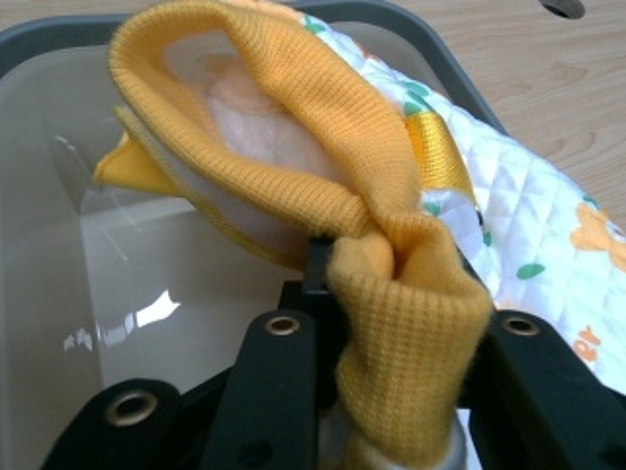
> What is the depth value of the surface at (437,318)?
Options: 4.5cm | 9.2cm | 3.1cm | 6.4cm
6.4cm
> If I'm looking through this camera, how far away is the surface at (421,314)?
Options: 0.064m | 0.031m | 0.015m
0.064m
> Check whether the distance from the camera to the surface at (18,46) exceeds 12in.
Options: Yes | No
No
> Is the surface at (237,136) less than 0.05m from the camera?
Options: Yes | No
No
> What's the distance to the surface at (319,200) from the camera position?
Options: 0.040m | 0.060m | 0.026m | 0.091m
0.091m
